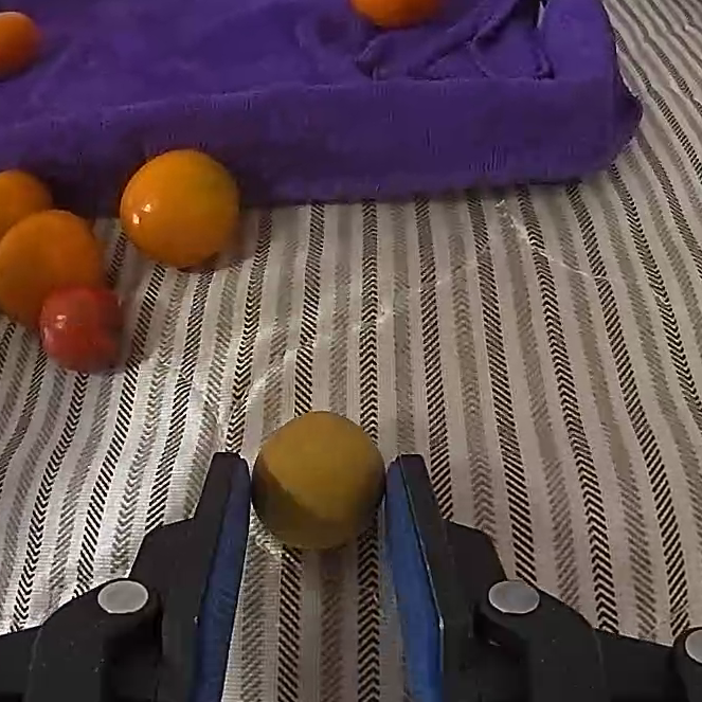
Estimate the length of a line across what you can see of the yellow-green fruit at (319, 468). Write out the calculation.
Actual span ≈ 2.7 cm
Endpoints: (319, 411), (319, 552)
Apparent span = 552 - 411 = 141 px
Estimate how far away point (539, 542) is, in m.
0.124
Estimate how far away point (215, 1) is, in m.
0.301
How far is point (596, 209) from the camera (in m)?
0.179
